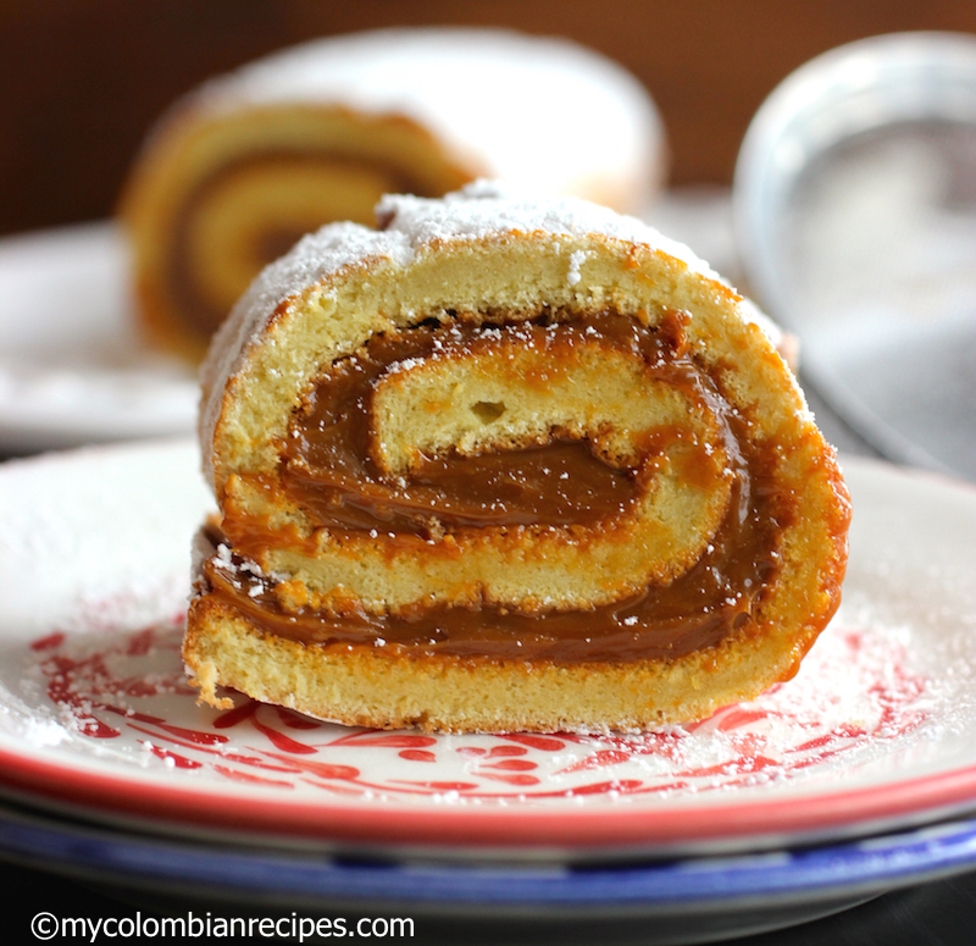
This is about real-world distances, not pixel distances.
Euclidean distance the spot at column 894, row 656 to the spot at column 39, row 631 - 12.9 cm.
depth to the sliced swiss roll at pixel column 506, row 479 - 27.2 cm.
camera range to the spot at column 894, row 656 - 29.2 cm.
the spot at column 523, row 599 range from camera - 27.5 cm.
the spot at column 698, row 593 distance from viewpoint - 27.4 cm.
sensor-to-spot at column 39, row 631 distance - 29.5 cm.
